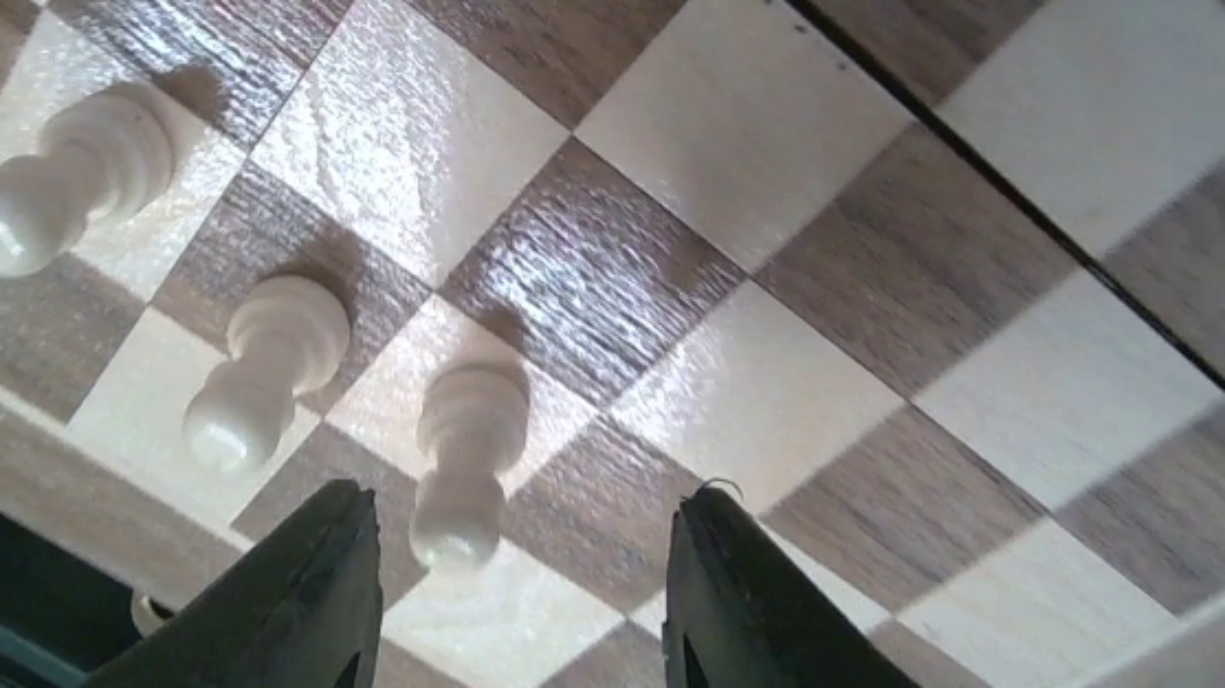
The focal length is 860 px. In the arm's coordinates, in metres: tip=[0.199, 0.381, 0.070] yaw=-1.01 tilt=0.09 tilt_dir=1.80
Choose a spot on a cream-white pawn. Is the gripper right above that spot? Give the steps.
Cream-white pawn: pixel (289, 335)
Where the gripper would land: (552, 377)
Offset right in the image: about -0.034 m
Offset up in the image: about 0.011 m
Image right, in the arm's axes = (cos(yaw), sin(yaw)) = (cos(-1.01), sin(-1.01)) = (0.532, -0.847)
Image up, in the arm's axes = (-sin(yaw), cos(yaw)) = (0.847, 0.532)
Move = offset right * image right + offset up * image up = -0.034 * (0.532, -0.847) + 0.011 * (0.847, 0.532) = (-0.009, 0.035) m
New position = tip + move = (0.199, 0.381) + (-0.009, 0.035) = (0.190, 0.416) m
Length of the move = sqrt((-0.009)^2 + 0.035^2) = 0.036 m
Lined up (within 0.02 m)? 0.036 >= 0.02, so no
